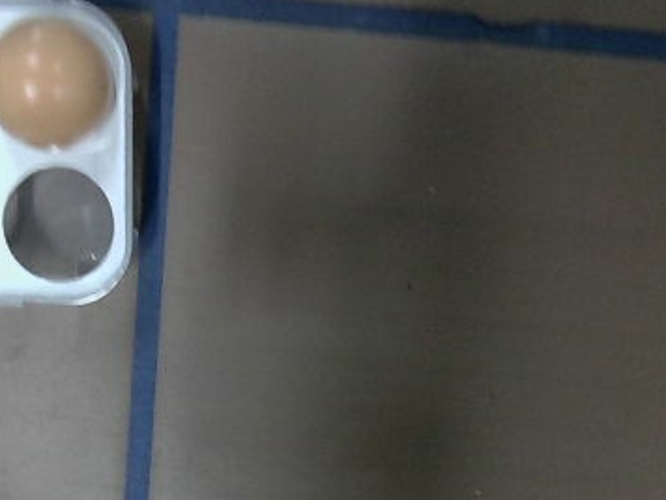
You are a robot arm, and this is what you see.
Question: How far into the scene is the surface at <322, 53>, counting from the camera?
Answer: The surface at <322, 53> sits about 33.5 centimeters away.

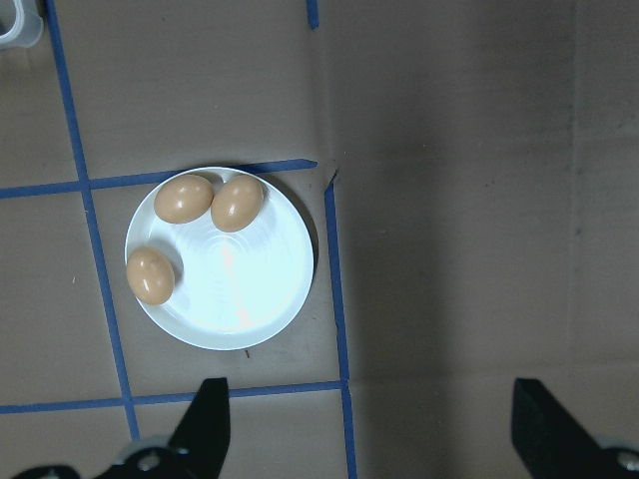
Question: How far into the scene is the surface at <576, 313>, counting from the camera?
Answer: The surface at <576, 313> sits about 46.6 centimeters away.

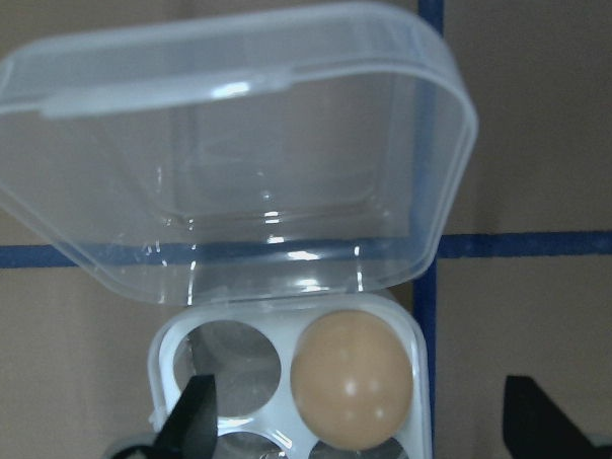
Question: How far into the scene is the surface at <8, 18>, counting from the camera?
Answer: The surface at <8, 18> sits about 18.9 centimeters away.

